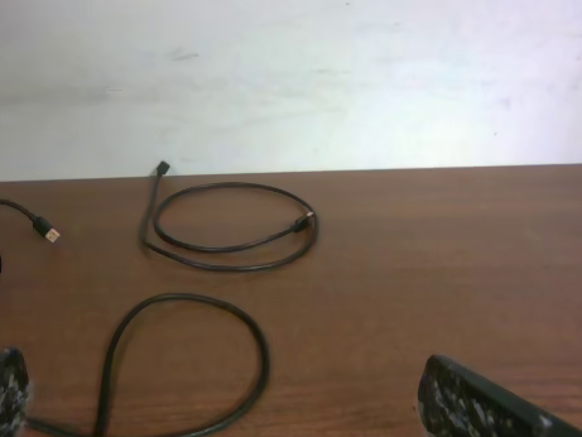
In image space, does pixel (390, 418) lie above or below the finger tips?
below
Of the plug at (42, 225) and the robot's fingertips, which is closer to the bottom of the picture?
the robot's fingertips
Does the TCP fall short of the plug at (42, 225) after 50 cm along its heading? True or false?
false
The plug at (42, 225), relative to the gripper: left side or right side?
left
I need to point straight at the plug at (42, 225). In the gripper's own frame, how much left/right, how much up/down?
left 21.6 cm; down 13.0 cm
